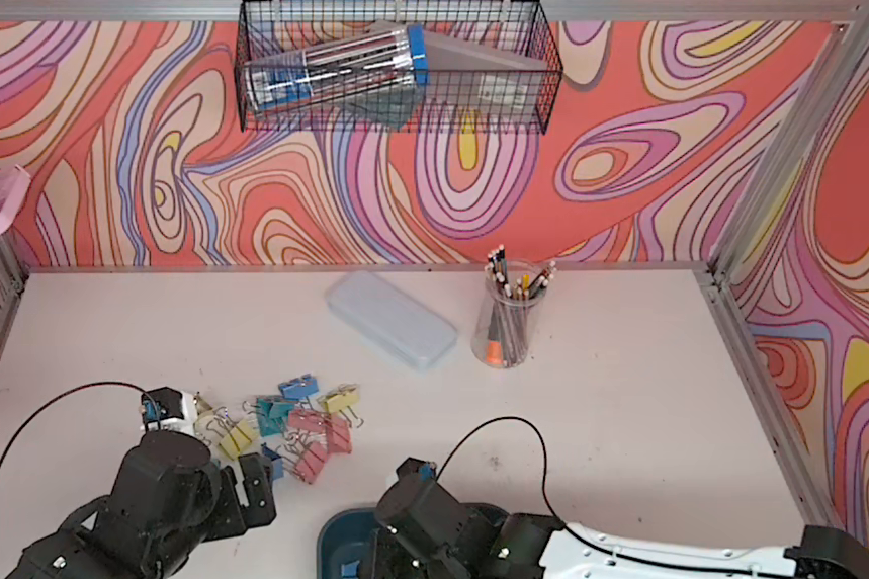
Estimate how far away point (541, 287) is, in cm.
98.9
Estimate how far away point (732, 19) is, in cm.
95.7
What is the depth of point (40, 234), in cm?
120.2
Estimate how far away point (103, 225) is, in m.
1.196
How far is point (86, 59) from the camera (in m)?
0.984
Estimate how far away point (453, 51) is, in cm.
85.9
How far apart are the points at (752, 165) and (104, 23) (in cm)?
95.4
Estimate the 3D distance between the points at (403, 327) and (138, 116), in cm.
49.0
